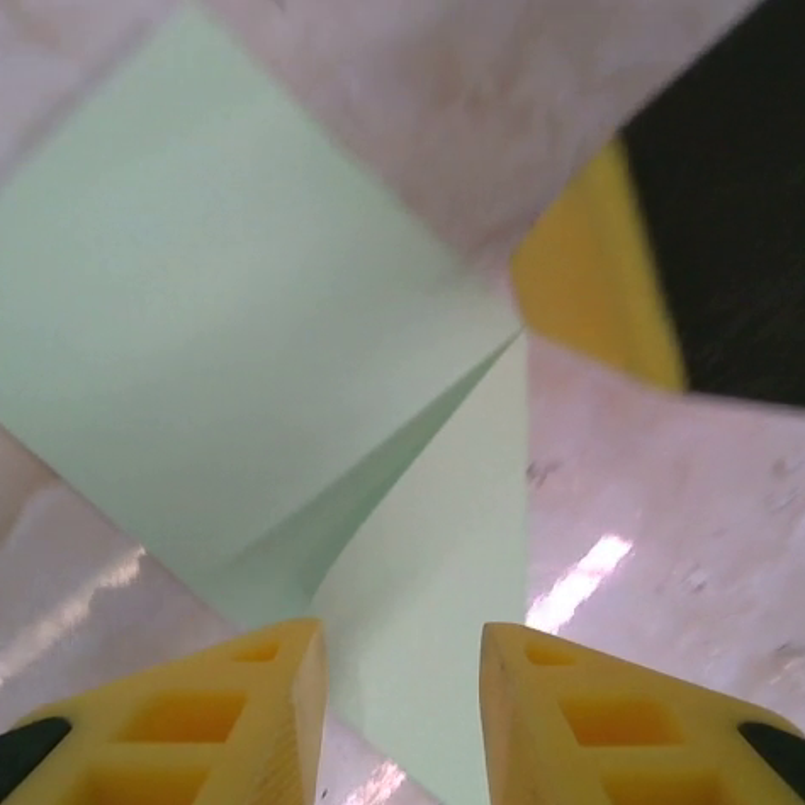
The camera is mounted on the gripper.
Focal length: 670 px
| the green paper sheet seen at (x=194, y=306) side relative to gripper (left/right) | left |
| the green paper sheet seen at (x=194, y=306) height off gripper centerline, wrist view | up: 2.5 cm |
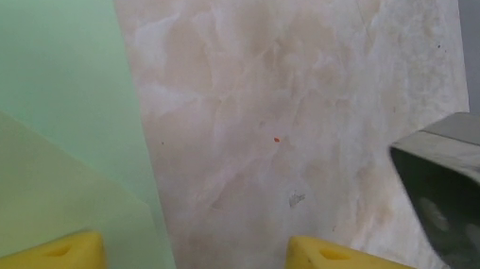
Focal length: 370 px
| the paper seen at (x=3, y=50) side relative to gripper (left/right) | left |
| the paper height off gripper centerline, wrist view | up: 4.9 cm |
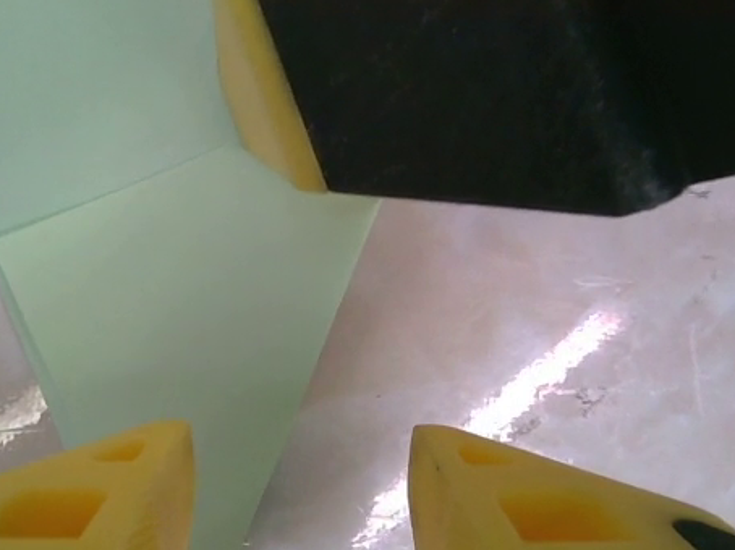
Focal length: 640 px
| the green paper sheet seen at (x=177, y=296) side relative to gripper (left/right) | left |
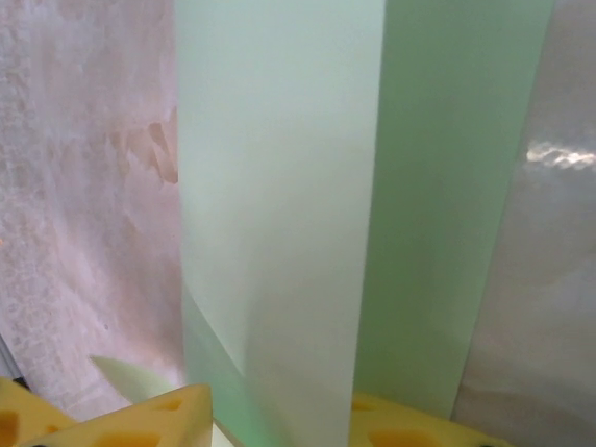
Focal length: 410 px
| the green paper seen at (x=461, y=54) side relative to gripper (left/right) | right |
